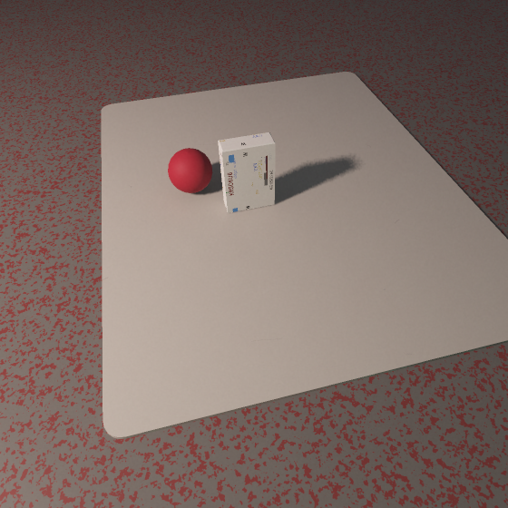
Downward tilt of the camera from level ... 48°
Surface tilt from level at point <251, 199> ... 90°
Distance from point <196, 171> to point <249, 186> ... 4.8 cm
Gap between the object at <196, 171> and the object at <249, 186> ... 1.6 cm
